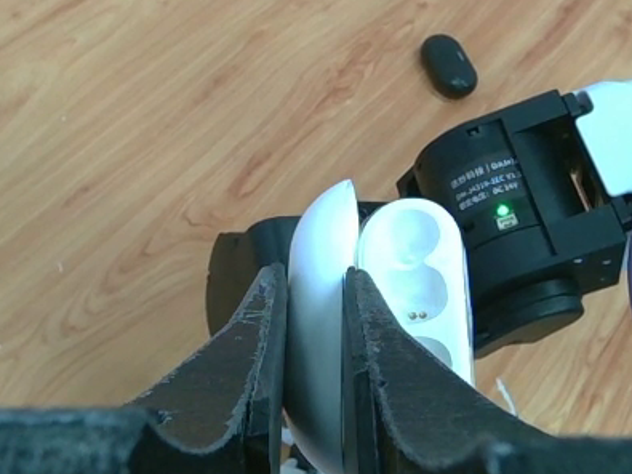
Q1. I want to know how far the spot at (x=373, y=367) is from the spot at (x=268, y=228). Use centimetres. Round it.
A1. Somewhere around 18 cm.

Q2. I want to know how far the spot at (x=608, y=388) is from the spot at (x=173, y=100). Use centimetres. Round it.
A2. Somewhere around 40 cm.

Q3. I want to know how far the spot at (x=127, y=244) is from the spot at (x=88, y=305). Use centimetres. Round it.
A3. Somewhere around 5 cm.

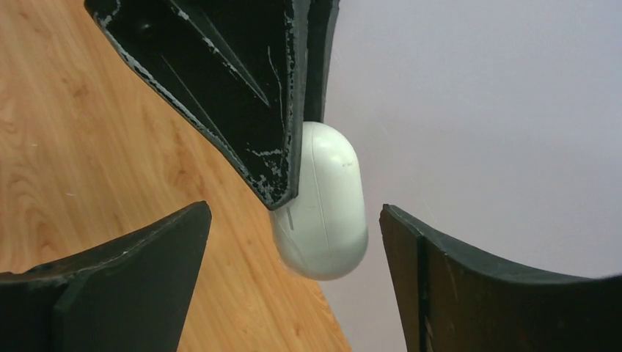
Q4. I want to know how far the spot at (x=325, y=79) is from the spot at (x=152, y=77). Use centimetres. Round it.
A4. Somewhere around 6 cm.

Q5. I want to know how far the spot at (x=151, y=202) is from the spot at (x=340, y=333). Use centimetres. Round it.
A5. Somewhere around 37 cm.

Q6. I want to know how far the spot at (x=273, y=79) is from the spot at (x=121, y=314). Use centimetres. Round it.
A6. Somewhere around 8 cm.

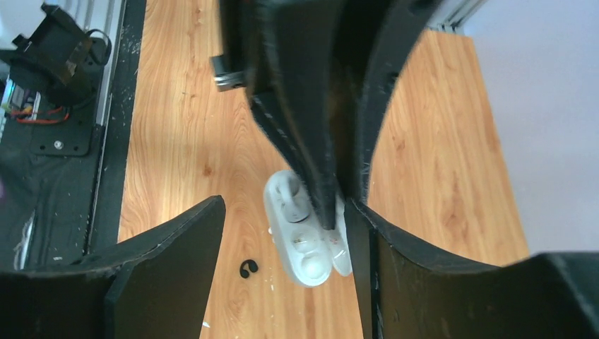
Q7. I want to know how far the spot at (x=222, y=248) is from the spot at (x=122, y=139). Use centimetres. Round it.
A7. Somewhere around 23 cm.

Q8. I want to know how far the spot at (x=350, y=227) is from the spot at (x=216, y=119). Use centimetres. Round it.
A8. Somewhere around 40 cm.

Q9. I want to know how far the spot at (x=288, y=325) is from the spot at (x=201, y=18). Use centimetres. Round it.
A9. Somewhere around 54 cm.

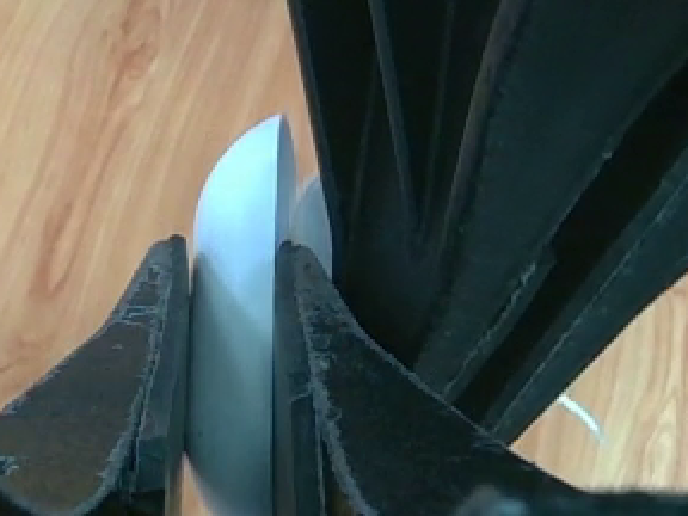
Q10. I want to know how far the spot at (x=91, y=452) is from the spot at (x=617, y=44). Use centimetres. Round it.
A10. Somewhere around 5 cm.

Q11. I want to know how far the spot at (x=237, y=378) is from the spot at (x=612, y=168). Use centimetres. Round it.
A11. Somewhere around 5 cm.

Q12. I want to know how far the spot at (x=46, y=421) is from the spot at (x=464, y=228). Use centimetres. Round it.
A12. Somewhere around 4 cm.

